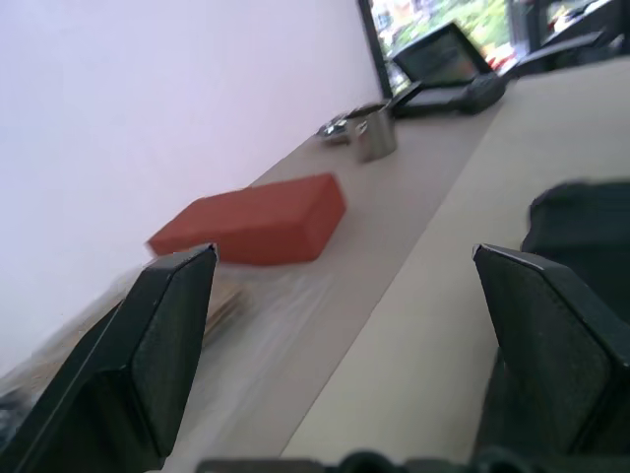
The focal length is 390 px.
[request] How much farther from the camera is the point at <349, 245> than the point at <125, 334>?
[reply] 33.0cm
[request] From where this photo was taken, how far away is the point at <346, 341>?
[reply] 27.1cm
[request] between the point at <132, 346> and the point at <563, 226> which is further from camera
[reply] the point at <563, 226>
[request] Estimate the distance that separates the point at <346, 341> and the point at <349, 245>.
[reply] 13.8cm
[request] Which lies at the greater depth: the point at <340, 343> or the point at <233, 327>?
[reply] the point at <233, 327>
